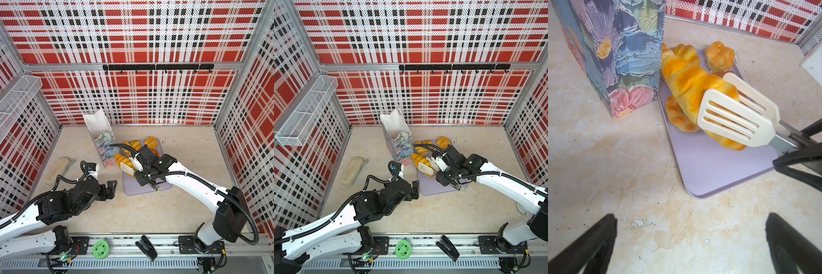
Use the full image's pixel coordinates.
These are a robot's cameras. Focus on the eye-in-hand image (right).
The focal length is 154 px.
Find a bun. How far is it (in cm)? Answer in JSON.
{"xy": [720, 56], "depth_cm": 42.3}
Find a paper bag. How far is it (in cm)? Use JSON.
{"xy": [615, 47], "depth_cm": 20.7}
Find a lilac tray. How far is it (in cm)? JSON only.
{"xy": [717, 171], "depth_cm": 33.7}
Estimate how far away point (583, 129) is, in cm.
29.7
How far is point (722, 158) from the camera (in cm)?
35.3
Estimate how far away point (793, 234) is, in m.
0.074
